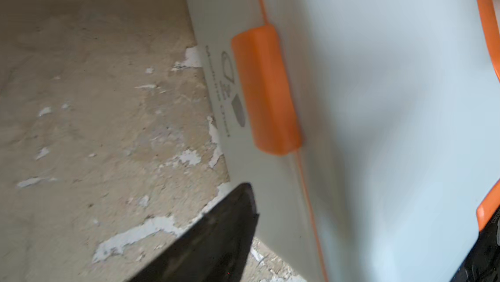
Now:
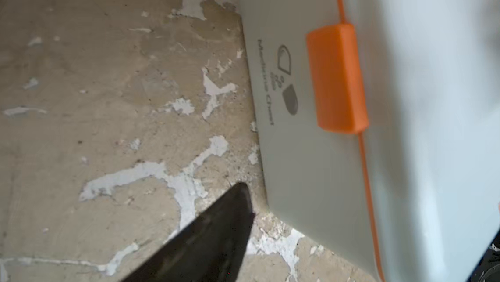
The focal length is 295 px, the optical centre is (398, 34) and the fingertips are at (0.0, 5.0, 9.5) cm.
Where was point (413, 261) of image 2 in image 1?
out of view
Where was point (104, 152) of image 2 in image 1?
[114, 212]
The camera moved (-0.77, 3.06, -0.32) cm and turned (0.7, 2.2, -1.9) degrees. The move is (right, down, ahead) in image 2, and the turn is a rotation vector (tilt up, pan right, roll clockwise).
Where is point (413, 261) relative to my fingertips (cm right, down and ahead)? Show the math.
Match in image 1: out of view, so can't triangulate
Estimated depth ≈ 12.6 cm
Right of the camera ≈ 0.6 cm
Down from the camera ≈ 9.1 cm
From the fingertips = (right, down, depth) - fingertips = (0.6, 9.1, 12.6) - (0.0, 5.0, 9.5) = (0.6, 4.1, 3.1) cm
Would the fingertips close on that exact spot? no
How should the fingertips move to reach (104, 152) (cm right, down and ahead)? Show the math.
Match in image 1: (114, 212)
Lens distortion: small
Without the rotation = (114, 212) rotated by (-0.7, -2.2, 1.9) degrees = (83, 214)
Shift in y = 214 - 152 = 62 px
Pixels from centre = 214 - 34 = 180 px
Depth = (focal length · move down - pixels from centre · move ahead) / shift = (295 · 3.06 - 180 · (-0.32)) / 62 = (902.7 - (-57.6)) / 62 = 960.3 / 62 = 15.5 cm
Right of the camera ≈ -15.5 cm
Down from the camera ≈ 5.8 cm
From the fingertips = (right, down, depth) - fingertips = (-15.5, 5.8, 15.5) - (0.0, 5.0, 9.5) = (-15.5, 0.8, 6.0) cm
Would the fingertips close on that exact spot? no
